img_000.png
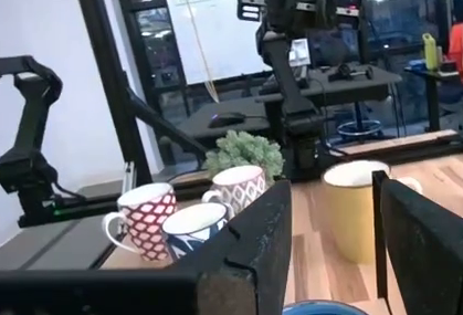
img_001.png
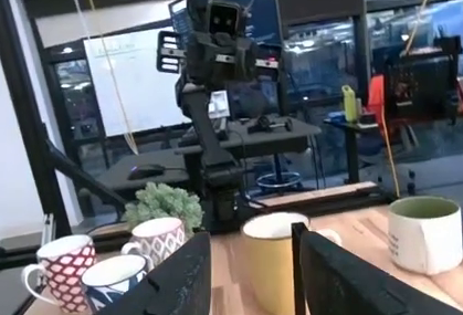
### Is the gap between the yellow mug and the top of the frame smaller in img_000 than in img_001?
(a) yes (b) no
a

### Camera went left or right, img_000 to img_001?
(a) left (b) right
b

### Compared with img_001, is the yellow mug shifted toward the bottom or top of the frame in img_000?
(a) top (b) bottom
a

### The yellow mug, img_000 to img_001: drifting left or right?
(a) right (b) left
b

